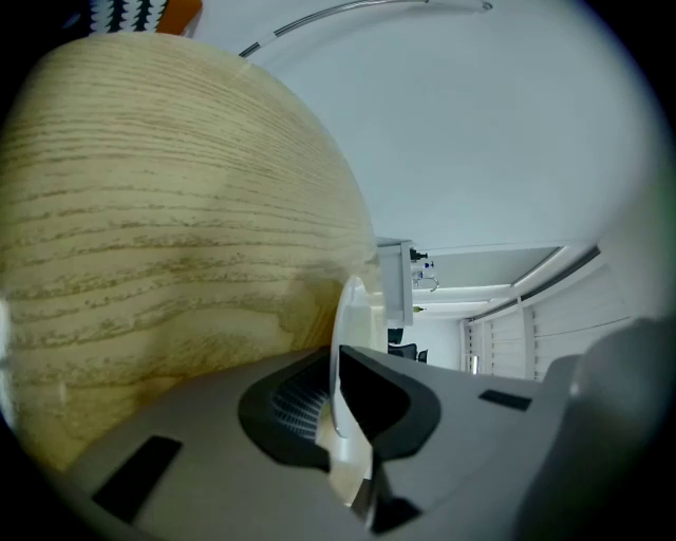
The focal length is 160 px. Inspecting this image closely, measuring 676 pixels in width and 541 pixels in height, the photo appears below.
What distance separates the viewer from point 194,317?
0.043 m

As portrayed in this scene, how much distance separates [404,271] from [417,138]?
2.100 feet

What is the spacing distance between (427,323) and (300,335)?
4.758 meters

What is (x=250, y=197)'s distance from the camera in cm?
6.9

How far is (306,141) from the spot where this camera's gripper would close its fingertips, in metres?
0.175

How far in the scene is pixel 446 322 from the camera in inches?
149.09

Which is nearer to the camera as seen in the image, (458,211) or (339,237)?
(339,237)

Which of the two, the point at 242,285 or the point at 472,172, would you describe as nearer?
the point at 242,285

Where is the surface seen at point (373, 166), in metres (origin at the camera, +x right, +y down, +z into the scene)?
(0.135, -0.382, 0.514)

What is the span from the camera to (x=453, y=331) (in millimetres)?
3669

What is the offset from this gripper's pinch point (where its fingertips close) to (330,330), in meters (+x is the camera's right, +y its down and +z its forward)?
(-0.014, 0.000, 0.029)

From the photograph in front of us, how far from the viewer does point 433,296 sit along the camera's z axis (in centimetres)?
216.8

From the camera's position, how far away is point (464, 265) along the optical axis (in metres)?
1.315

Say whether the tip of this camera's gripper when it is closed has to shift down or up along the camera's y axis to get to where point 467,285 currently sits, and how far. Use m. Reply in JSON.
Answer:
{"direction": "down", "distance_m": 0.148}

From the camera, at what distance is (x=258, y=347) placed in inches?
2.60

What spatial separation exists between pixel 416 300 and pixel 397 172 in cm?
225.8

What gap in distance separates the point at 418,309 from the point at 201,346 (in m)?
1.676

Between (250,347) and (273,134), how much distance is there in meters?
0.125

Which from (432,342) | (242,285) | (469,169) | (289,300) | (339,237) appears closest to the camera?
(242,285)

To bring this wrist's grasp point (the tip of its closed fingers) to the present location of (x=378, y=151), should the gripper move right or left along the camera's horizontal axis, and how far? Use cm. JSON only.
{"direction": "right", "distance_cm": 13.5}

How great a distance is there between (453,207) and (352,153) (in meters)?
0.518

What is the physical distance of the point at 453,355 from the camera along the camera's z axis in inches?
135.42

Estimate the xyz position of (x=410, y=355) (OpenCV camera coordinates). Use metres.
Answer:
(1.031, 1.186, 1.960)

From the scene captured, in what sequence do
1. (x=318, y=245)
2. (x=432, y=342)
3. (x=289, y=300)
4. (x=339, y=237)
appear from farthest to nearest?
(x=432, y=342) > (x=339, y=237) > (x=318, y=245) > (x=289, y=300)

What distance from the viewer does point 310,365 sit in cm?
8.3

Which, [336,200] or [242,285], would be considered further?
[336,200]

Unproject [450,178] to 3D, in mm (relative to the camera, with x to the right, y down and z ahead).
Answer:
(439, -359, 486)
